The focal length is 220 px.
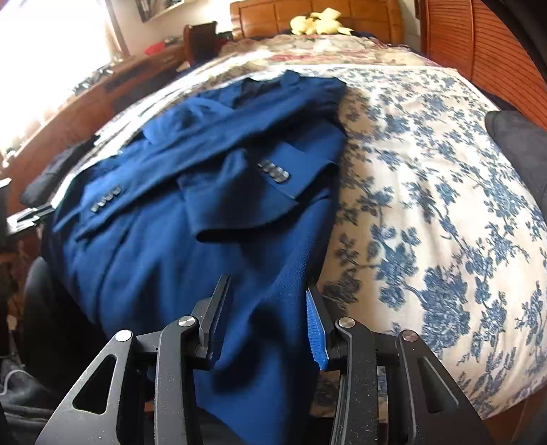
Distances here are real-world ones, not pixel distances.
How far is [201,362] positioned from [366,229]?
0.471ft

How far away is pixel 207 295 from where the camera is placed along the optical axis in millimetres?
134

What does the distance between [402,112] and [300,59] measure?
66.3cm

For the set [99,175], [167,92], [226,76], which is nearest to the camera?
[99,175]

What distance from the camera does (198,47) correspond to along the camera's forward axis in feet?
3.448

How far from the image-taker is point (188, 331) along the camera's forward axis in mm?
69

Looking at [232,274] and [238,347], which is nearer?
[238,347]

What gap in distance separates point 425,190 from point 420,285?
114 mm

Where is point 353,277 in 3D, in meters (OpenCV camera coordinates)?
(0.053, 0.036, 0.132)

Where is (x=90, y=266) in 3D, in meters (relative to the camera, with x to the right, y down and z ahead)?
(-0.207, 0.049, 0.177)

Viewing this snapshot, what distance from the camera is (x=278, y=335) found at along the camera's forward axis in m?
0.104

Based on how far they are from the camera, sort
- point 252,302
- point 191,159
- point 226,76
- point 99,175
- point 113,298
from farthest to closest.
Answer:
point 226,76 > point 99,175 > point 191,159 > point 113,298 > point 252,302

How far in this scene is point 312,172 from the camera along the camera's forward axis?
0.184m

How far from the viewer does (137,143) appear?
364mm

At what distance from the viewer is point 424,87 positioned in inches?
14.95

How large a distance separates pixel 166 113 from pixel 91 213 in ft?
0.928

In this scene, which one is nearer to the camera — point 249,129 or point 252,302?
point 252,302

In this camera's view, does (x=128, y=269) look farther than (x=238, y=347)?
Yes

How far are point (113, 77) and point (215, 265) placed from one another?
1.620 metres

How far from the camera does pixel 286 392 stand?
0.279 ft

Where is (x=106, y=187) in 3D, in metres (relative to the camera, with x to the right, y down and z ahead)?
(-0.242, -0.053, 0.243)

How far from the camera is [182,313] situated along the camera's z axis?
0.130 metres

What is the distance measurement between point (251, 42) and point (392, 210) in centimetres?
171.4
